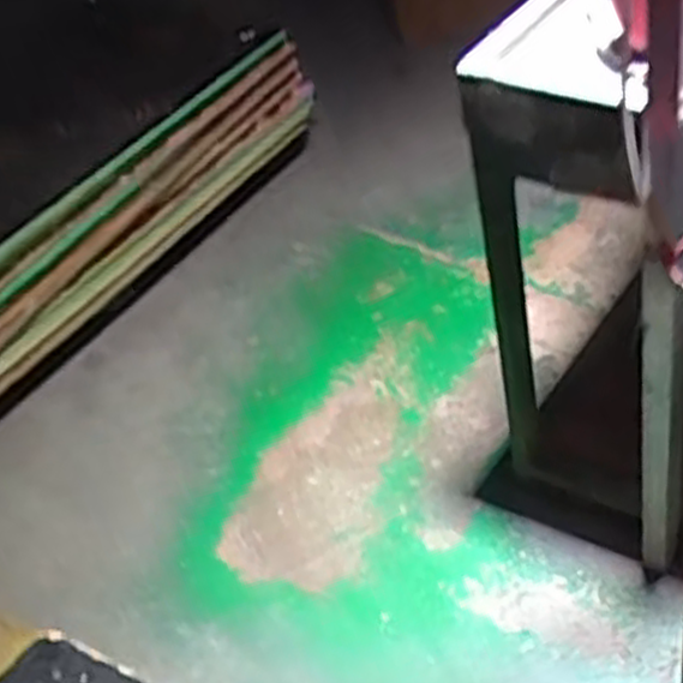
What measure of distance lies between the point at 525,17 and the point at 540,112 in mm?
123

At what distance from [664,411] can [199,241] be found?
49.42 inches

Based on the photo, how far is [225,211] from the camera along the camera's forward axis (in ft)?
7.211

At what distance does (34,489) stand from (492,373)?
81.2 cm

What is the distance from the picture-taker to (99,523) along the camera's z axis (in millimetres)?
1605

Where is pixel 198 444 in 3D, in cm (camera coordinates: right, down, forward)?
(-25.1, 19.0, 176.6)

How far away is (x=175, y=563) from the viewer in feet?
5.007

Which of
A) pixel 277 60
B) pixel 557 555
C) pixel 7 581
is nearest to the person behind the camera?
pixel 557 555

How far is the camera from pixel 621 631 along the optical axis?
1.269m

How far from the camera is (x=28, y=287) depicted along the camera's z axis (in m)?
1.845

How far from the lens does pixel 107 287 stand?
199.2cm

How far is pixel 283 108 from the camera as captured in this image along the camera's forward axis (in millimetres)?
2383

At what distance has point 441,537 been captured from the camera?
1.474m

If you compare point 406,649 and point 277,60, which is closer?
point 406,649

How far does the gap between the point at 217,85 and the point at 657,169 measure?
1.410 metres

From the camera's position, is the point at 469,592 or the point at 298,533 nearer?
the point at 469,592

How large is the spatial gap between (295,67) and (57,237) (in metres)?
0.804

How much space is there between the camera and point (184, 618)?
56.42 inches

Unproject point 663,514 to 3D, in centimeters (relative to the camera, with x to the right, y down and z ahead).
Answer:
(43.9, 23.2, 124.3)

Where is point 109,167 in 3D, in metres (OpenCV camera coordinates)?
(-0.416, -0.308, 1.958)

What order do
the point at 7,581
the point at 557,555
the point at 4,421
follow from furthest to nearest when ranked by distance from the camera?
the point at 4,421
the point at 7,581
the point at 557,555

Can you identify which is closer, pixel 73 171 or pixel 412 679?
pixel 412 679

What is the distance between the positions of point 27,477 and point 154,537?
0.288m
